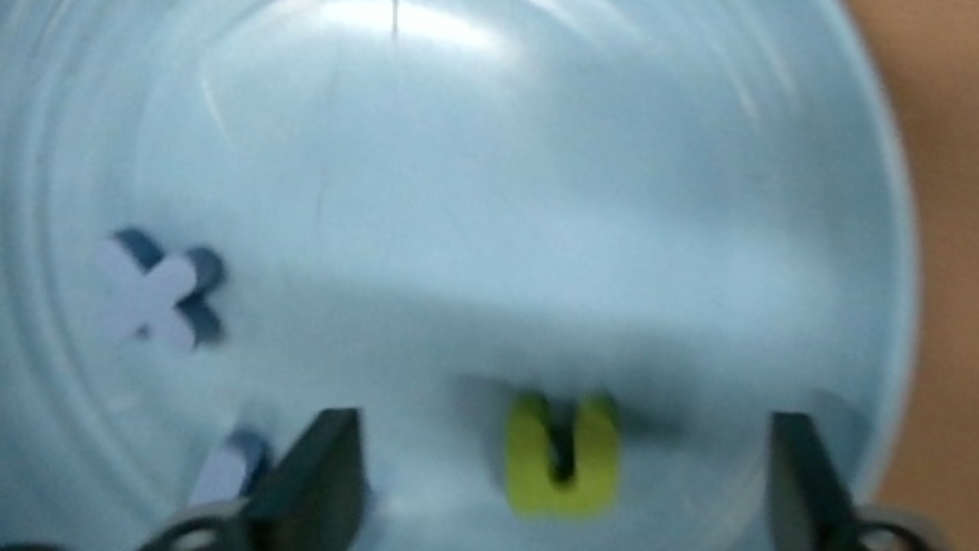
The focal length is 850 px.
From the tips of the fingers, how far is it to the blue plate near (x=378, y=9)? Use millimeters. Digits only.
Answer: 98
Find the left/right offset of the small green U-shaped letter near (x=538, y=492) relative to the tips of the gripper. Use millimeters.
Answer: 5 left
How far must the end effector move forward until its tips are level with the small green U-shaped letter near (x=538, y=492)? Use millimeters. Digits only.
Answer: 6
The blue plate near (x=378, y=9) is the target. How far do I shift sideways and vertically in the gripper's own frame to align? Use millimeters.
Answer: 37 left, then 90 up
